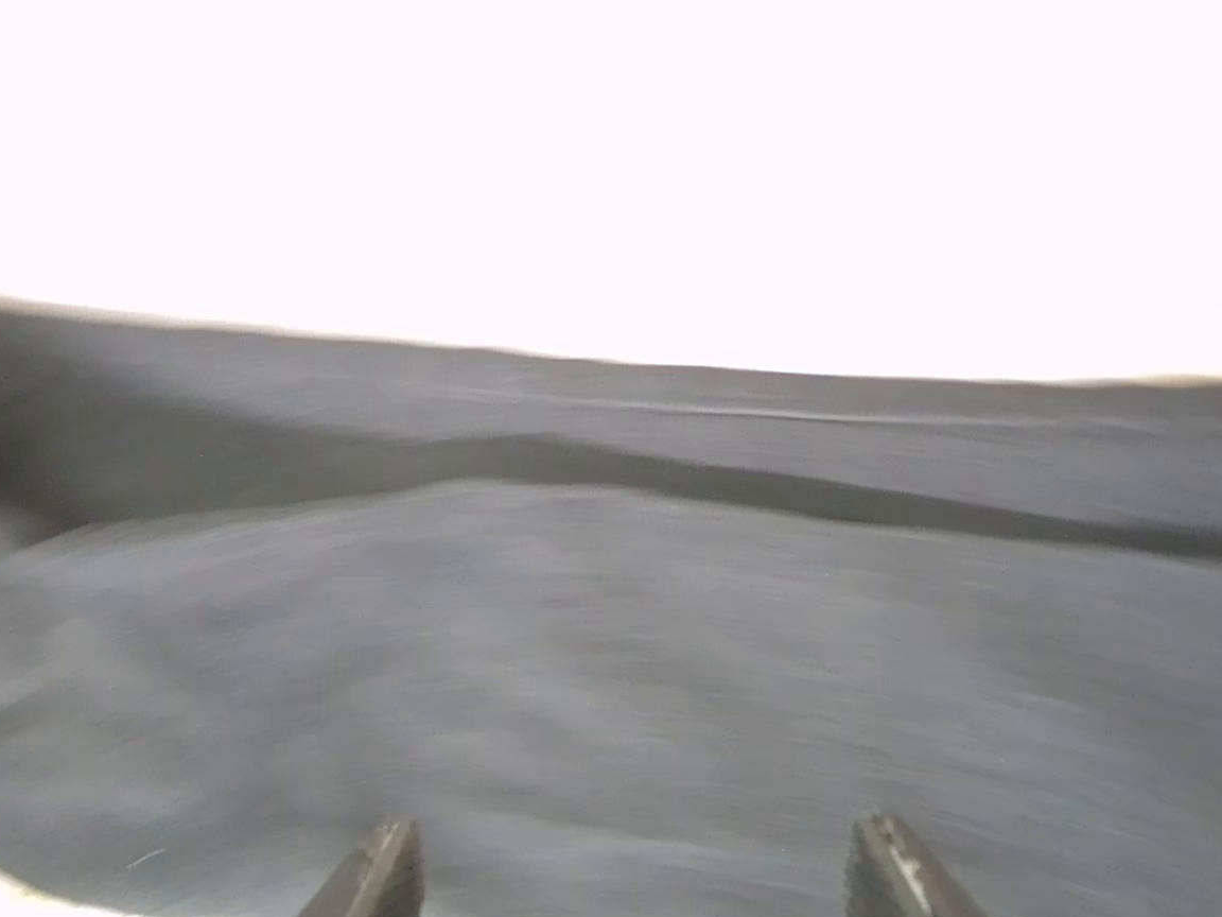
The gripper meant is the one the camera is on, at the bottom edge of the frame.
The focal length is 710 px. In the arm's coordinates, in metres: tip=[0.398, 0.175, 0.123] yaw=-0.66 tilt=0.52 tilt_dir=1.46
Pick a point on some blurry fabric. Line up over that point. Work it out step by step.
Blurry fabric: at (720, 654)
Spot straight below the gripper: (738, 645)
Error right in the image ≈ -0.005 m
Error up in the image ≈ -0.002 m
Image right, in the arm's axes = (cos(yaw), sin(yaw)) = (cos(-0.66), sin(-0.66)) = (0.790, -0.613)
Image up, in the arm's axes = (-sin(yaw), cos(yaw)) = (0.613, 0.790)
Move = error right × image right + error up × image up = -0.005 × (0.790, -0.613) + (-0.002) × (0.613, 0.790) = (-0.005, 0.001) m
Goal = tip + move = (0.398, 0.175) + (-0.005, 0.001) = (0.393, 0.176) m
Length of the move = √((-0.005)² + 0.001²) = 0.005 m
Lined up before the move (within 0.02 m)? 0.005 < 0.02, so yes
